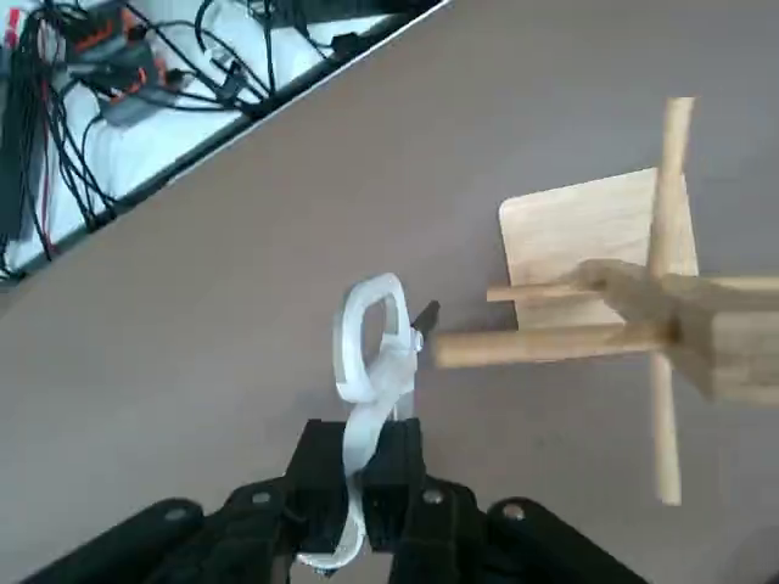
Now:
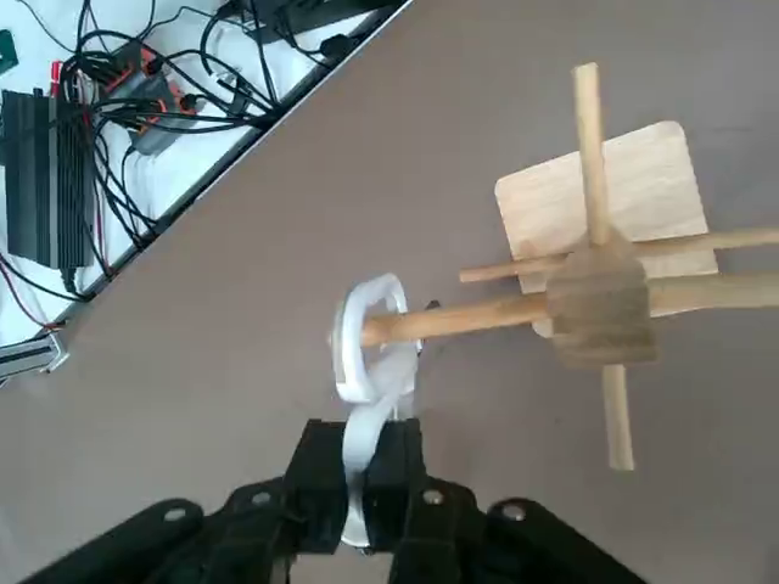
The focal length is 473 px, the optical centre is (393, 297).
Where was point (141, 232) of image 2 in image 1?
[97, 210]
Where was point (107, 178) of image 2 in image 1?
[64, 143]
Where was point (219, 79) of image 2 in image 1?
[213, 58]
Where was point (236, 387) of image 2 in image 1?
[191, 389]
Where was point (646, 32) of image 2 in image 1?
[660, 79]
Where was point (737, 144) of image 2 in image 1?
[731, 195]
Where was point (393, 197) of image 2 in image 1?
[392, 206]
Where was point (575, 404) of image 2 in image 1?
[555, 430]
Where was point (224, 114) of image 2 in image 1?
[213, 96]
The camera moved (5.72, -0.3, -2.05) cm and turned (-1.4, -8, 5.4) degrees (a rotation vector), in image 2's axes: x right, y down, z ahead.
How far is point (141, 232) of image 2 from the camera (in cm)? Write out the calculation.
Match in image 1: (97, 210)
Lens distortion: small
Without the rotation = (97, 210) rotated by (1.4, 8, -5.4) degrees = (174, 228)
Disparity in x = 174 - 141 = 33 px
Pixels from centre = 174 - 393 = -219 px
Depth = (focal length · move right - pixels from centre · move ahead) / disparity = (473 · 5.72 - (-219) · (-2.05)) / 33 = (2705.56 - 448.95) / 33 = 2256.61 / 33 = 68.4 cm
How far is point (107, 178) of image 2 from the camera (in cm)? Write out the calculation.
Match in image 1: (64, 143)
Lens distortion: small
Without the rotation = (64, 143) rotated by (1.4, 8, -5.4) degrees = (140, 170)
Disparity in x = 140 - 107 = 33 px
Pixels from centre = 140 - 393 = -253 px
Depth = (focal length · move right - pixels from centre · move ahead) / disparity = (473 · 5.72 - (-253) · (-2.05)) / 33 = (2705.56 - 518.65) / 33 = 2186.91 / 33 = 66.3 cm
